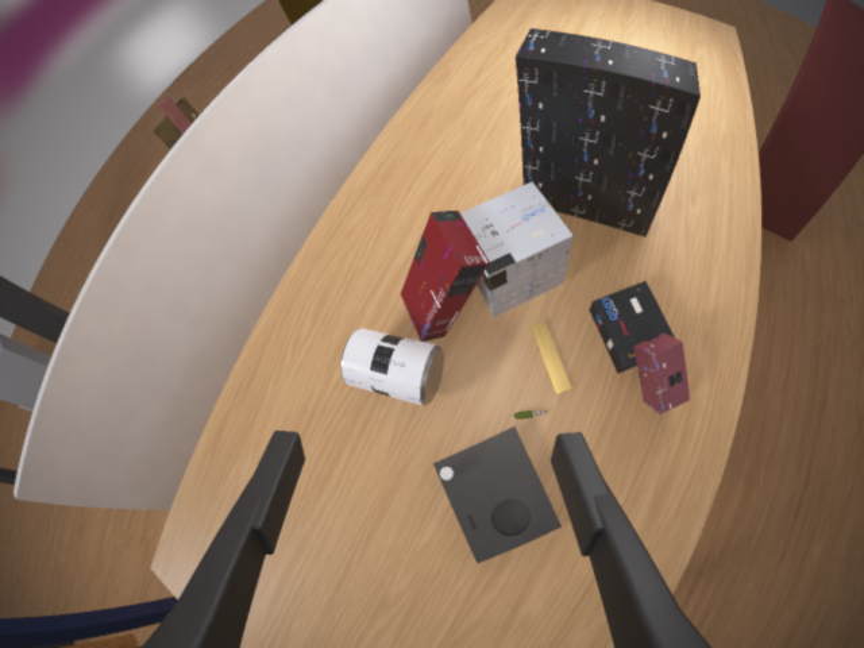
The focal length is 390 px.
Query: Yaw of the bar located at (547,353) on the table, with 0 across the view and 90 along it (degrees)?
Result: 74 degrees
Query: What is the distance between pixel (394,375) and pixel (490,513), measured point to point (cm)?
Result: 19.3 centimeters
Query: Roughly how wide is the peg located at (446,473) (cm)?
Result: 1.5 centimeters
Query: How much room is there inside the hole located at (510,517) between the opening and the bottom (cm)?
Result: 1.5 centimeters
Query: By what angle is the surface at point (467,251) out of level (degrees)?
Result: 31 degrees
